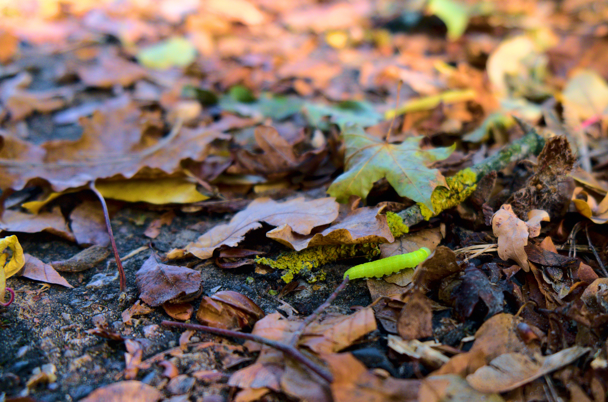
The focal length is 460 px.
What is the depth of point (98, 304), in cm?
19.3
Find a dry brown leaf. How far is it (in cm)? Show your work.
Position in the image: (269, 215)
Edges: (186, 247), (337, 203)
Size in the image = √((337 − 186)² + (247 − 203)²) = 157 px
Real size ≈ 7.5 cm
Depth = focal length × real size ÷ size in the image = 460 × 7.5 ÷ 157 = 22.0 cm
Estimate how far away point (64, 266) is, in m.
0.210
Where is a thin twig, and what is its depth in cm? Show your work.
Position in the image: (258, 340)
Edges: (160, 322), (331, 373)
Size in the image = √((331 − 160)² + (373 − 322)²) = 178 px
Real size ≈ 6.3 cm
Depth = focal length × real size ÷ size in the image = 460 × 6.3 ÷ 178 = 16.3 cm
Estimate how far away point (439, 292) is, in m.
0.192
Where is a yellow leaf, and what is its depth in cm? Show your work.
Position in the image: (152, 191)
Edges: (95, 186), (208, 197)
Size in the image = √((208 − 95)² + (197 − 186)²) = 114 px
Real size ≈ 6.2 cm
Depth = focal length × real size ÷ size in the image = 460 × 6.2 ÷ 114 = 25.0 cm
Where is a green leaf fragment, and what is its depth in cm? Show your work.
Position in the image: (388, 166)
Edges: (346, 164), (442, 175)
Size in the image = √((442 − 346)² + (175 − 164)²) = 97 px
Real size ≈ 4.8 cm
Depth = focal length × real size ÷ size in the image = 460 × 4.8 ÷ 97 = 22.8 cm
